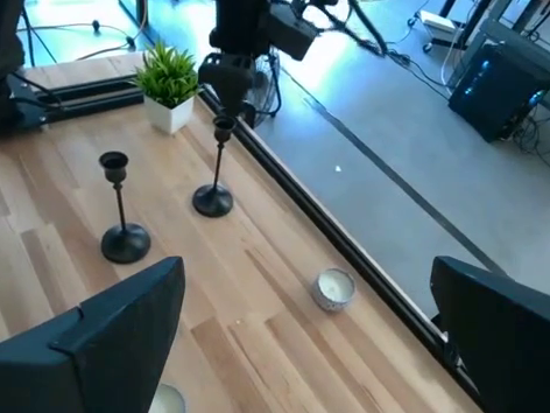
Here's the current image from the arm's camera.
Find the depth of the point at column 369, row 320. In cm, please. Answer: I'd estimate 57.3 cm.
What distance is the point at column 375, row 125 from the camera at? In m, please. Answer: The point at column 375, row 125 sits about 2.522 m away.
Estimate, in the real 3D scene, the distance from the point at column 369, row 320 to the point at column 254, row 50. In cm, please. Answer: That's roughly 41.5 cm.
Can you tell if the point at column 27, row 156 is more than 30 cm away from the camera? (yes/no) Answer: Yes
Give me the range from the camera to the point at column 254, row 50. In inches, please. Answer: Somewhere near 16.9 in.
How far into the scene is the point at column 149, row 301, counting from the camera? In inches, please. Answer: 3.2 in or so.
